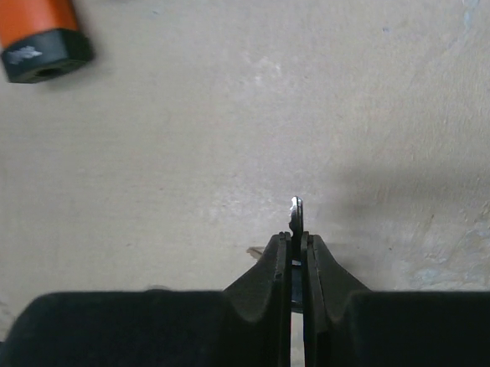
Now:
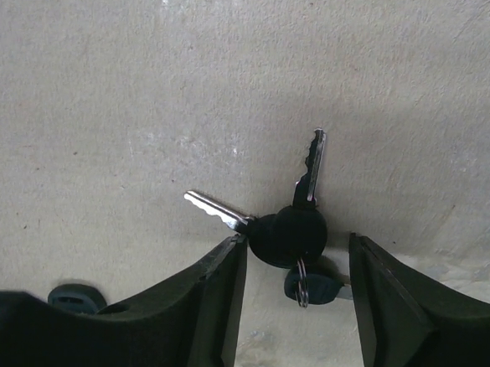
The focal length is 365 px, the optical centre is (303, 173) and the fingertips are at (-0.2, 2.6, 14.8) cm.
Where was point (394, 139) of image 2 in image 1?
[376, 165]
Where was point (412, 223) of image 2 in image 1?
[402, 231]
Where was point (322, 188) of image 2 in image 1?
[327, 206]
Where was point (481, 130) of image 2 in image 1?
[441, 153]
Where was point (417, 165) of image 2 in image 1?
[397, 183]
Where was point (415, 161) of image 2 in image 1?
[395, 180]
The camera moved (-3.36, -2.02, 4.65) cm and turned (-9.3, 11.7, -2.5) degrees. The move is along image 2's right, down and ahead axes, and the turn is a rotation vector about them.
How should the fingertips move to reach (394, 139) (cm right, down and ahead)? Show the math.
Same point in image 1: (376, 165)
Lens distortion: small
Without the rotation = (376, 165) rotated by (9.3, -11.7, 2.5) degrees = (303, 107)
Shift in x = 303 - 394 = -91 px
Pixels from centre = 303 - 303 = 0 px
Depth = (focal length · move right - pixels from centre · move ahead) / shift = (365 · (-3.36) - 0 · 4.65) / (-91) = (-1226.4 - 0) / (-91) = -1226.4 / (-91) = 13.5 cm
Right of the camera = (x - centre x) · depth / focal length = (394 - 303) · 13.5 / 365 = 3.4 cm
Down from the camera = (y - centre y) · depth / focal length = (139 - 173) · 13.5 / 365 = -1.3 cm
From the fingertips = (right, down, depth) - fingertips = (3.4, -1.3, 13.5) - (-0.2, 2.6, 14.8) = (3.6, -3.9, -1.3) cm
Would closing now pinch that exact spot? no
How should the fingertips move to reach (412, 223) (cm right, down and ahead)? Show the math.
Same point in image 1: (402, 231)
Lens distortion: small
Without the rotation = (402, 231) rotated by (9.3, -11.7, 2.5) degrees = (323, 173)
Shift in x = 323 - 412 = -89 px
Pixels from centre = 323 - 303 = 20 px
Depth = (focal length · move right - pixels from centre · move ahead) / shift = (365 · (-3.36) - 20 · 4.65) / (-89) = (-1226.4 - 93) / (-89) = -1319.4 / (-89) = 14.8 cm
Right of the camera = (x - centre x) · depth / focal length = (412 - 303) · 14.8 / 365 = 4.4 cm
Down from the camera = (y - centre y) · depth / focal length = (223 - 173) · 14.8 / 365 = 2.0 cm
From the fingertips = (right, down, depth) - fingertips = (4.4, 2.0, 14.8) - (-0.2, 2.6, 14.8) = (4.6, -0.6, 0.0) cm
Would closing now pinch that exact spot? maybe
